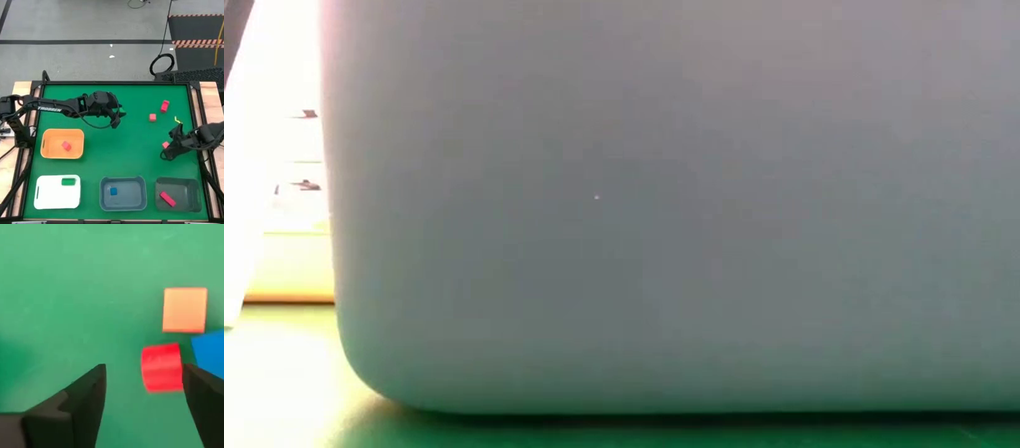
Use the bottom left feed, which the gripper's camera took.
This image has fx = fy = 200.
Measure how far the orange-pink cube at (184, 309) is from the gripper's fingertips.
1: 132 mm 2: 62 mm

2

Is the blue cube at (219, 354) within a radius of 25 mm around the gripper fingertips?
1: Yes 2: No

2

